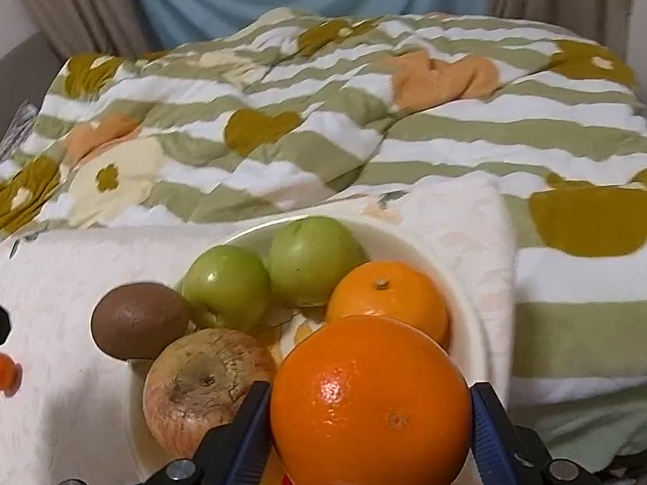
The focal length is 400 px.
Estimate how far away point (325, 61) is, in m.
0.840
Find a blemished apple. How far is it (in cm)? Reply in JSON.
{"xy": [204, 382], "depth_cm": 15.8}
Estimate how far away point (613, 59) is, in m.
0.692
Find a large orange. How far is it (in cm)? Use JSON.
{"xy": [370, 416], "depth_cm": 9.1}
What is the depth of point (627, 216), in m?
0.348
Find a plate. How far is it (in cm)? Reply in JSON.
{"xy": [473, 315], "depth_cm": 18.9}
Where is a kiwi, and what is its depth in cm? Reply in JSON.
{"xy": [139, 320], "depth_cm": 17.1}
